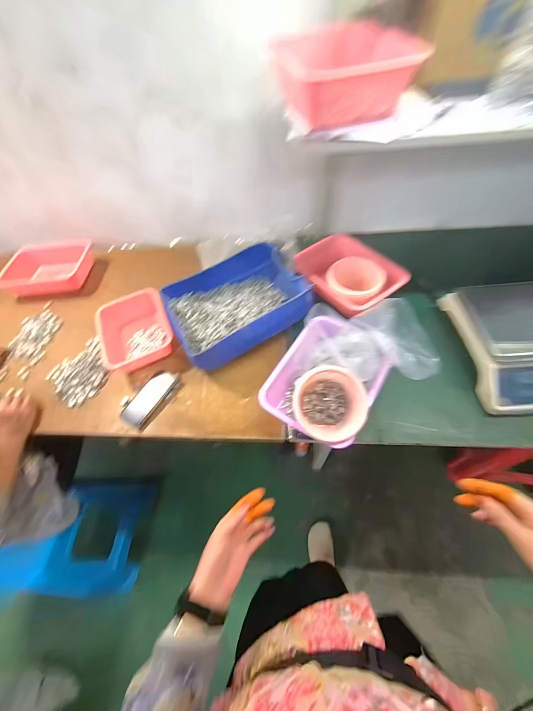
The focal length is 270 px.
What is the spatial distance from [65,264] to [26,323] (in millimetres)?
354

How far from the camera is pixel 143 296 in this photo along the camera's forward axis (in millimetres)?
906

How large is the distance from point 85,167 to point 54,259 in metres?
0.401

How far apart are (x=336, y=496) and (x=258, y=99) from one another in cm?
155.6

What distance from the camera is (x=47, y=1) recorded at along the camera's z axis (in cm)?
62.4

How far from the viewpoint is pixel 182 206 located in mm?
1020

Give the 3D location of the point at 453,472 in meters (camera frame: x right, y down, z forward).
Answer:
(0.927, 0.577, 1.327)

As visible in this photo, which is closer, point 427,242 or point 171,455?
point 427,242

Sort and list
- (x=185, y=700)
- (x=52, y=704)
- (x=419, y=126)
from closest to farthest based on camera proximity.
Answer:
(x=185, y=700) → (x=419, y=126) → (x=52, y=704)

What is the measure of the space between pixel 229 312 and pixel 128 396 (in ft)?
1.218

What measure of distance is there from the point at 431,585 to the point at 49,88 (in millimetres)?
2191

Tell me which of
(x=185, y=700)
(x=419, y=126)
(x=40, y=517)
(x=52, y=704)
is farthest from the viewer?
(x=52, y=704)

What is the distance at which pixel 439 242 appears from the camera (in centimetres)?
112.2

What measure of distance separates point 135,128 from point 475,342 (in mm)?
1140

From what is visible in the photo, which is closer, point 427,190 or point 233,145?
point 233,145

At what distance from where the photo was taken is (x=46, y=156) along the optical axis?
0.930m

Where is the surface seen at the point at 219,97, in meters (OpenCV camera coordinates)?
(-0.128, -0.701, 0.729)

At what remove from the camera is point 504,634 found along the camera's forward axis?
3.144ft

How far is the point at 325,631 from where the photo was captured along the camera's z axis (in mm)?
343

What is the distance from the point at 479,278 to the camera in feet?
3.285

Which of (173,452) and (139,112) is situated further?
(173,452)

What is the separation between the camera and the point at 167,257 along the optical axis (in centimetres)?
111.9

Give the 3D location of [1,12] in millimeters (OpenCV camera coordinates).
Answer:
(-635, -821, 644)
